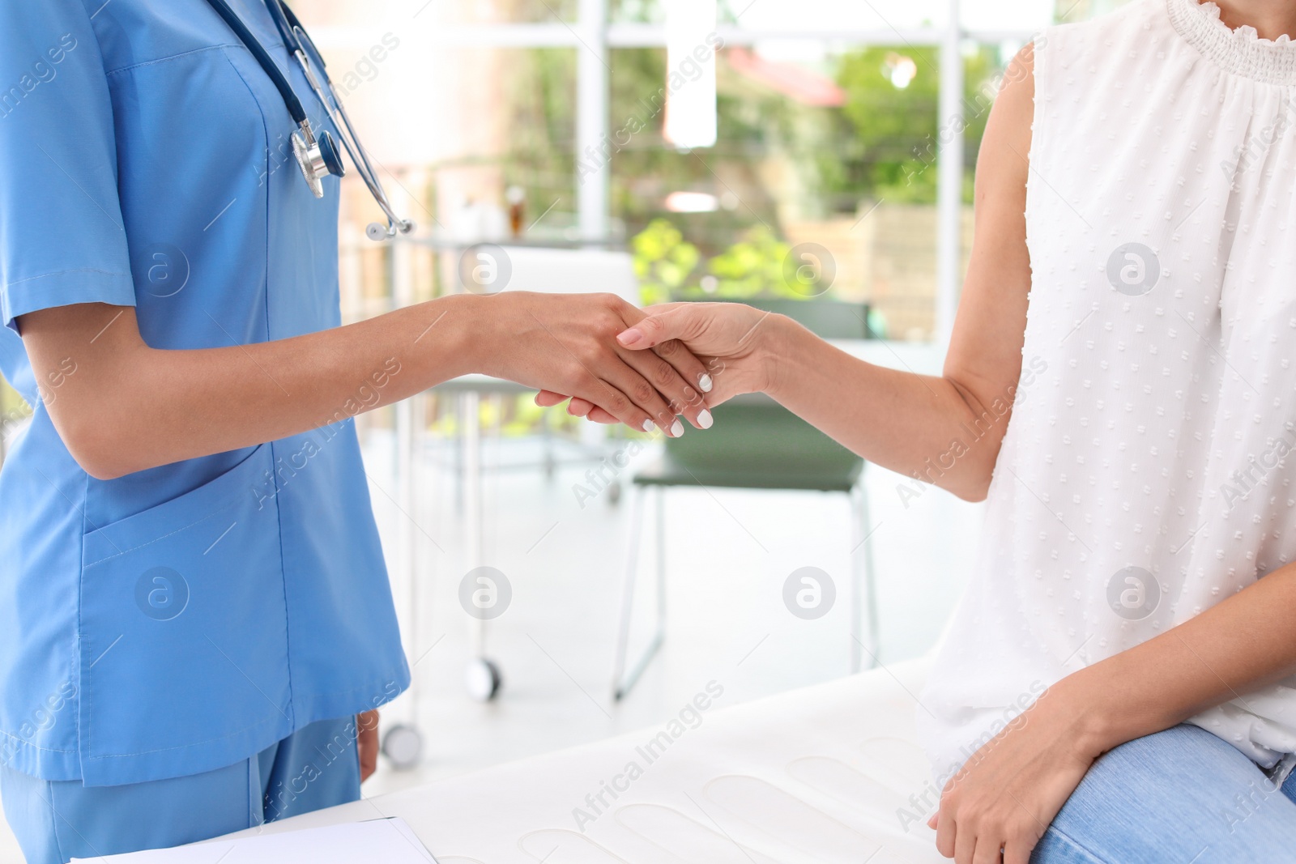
Between the spot at 26,146 and the spot at 1030,427, the greater distance from the camera belongs to the spot at 1030,427.
The distance between the lens and the scrub top pocket near 185,628 is 79.8 centimeters.
Measured from the camera, the spot at 1261,160 is 84.0 centimeters away.
distance from the spot at 1261,160 to the scrub top pocket near 185,628 is roughly 66.3 centimeters
The spot at 1113,492 is at a depth of 84.4 centimeters.
